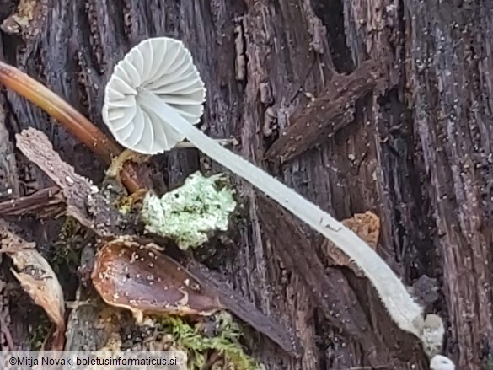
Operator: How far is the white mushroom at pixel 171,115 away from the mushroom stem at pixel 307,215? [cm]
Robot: 1.2
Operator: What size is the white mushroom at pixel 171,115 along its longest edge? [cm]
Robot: 2.9
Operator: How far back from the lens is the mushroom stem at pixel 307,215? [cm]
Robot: 8.7
